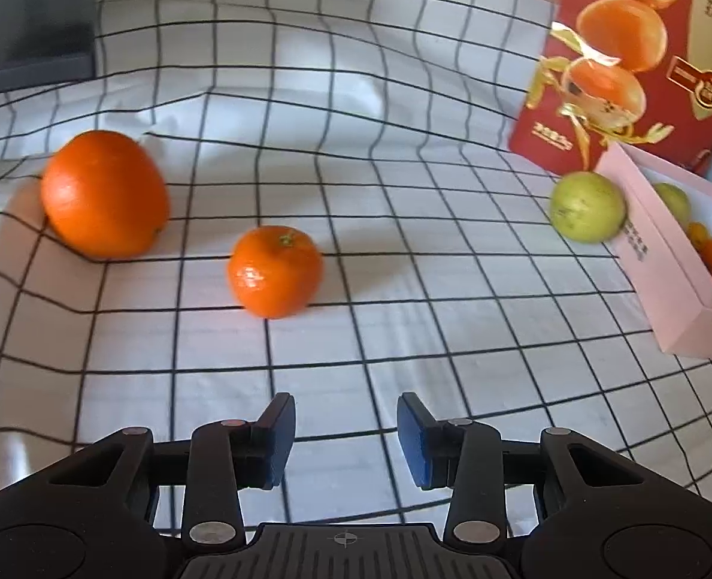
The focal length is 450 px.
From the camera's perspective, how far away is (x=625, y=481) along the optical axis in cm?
7.0

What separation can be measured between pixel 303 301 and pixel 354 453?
8.1cm

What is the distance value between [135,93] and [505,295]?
1.025 feet

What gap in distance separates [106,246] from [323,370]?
5.34 inches

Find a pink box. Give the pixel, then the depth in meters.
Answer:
(702, 313), 0.235 meters

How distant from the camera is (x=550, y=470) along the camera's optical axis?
0.080m

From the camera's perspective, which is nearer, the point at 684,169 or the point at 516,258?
the point at 516,258

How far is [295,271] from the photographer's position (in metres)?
0.216

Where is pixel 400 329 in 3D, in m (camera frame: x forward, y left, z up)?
(0.245, -0.024, -0.022)

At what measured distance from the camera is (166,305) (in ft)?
0.745

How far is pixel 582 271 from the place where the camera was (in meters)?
0.313

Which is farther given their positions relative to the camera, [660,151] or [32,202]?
[660,151]

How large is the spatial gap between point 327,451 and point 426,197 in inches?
8.53

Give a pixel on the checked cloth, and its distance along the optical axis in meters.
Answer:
[343,79], 0.330 meters

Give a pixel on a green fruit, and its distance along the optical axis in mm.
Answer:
[587,206], 301 mm

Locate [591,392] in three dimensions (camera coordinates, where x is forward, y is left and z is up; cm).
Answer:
(23.5, -14.0, -6.1)

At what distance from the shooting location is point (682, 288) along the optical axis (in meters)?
0.255

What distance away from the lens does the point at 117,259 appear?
242 millimetres

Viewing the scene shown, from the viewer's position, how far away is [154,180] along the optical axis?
8.92 inches

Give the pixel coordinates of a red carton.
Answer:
[642, 31]
